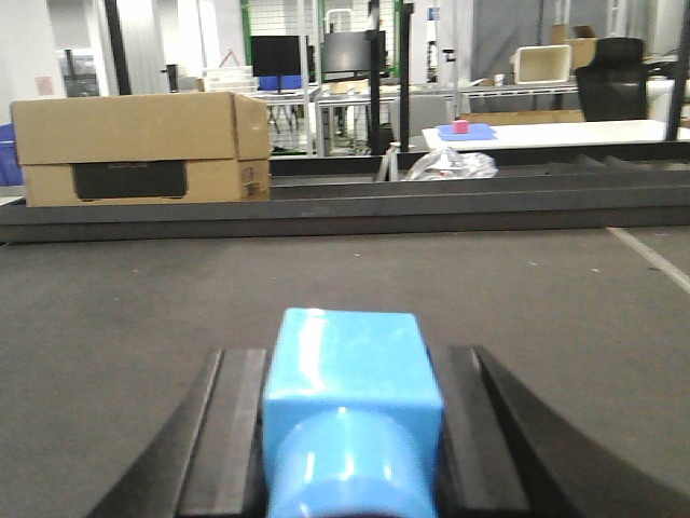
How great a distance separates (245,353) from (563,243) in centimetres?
93.4

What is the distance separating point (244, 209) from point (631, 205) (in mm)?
720

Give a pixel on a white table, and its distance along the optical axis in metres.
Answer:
(561, 132), 2.206 metres

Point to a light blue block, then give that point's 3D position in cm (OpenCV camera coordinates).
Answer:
(350,410), at (0.1, 2.6, 8.3)

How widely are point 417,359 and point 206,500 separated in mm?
42

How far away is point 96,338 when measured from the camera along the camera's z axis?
71.9 centimetres

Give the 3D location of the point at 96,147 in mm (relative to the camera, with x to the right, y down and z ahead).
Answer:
(-482, -183, 1045)

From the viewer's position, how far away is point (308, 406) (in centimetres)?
8.4

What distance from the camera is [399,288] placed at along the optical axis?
0.809 meters

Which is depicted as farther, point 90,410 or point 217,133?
point 217,133

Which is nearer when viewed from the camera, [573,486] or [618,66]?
[573,486]

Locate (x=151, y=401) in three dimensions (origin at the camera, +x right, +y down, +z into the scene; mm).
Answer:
(-209, 175, 583)

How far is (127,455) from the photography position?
1.659ft

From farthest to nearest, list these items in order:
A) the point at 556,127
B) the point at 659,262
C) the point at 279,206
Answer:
the point at 556,127 > the point at 279,206 > the point at 659,262

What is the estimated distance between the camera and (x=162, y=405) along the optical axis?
575 mm

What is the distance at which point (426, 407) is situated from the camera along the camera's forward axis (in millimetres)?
85

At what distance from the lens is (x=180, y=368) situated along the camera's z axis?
2.099ft

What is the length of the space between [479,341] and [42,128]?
91.4 cm

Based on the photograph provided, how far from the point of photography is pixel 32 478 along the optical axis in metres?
0.483
